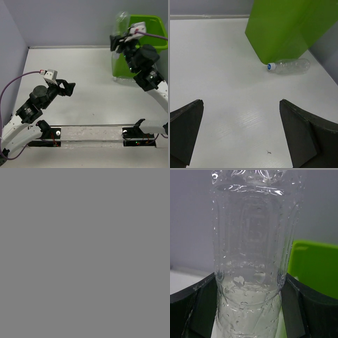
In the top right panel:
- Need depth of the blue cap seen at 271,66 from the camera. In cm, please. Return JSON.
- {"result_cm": 56.1}
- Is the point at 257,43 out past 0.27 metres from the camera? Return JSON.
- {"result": true}
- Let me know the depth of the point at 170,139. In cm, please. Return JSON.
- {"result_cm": 8.2}
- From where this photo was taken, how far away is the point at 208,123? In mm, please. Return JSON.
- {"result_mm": 398}
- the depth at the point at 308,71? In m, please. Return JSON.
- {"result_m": 0.705}
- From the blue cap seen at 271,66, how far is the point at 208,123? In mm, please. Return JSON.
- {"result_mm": 322}
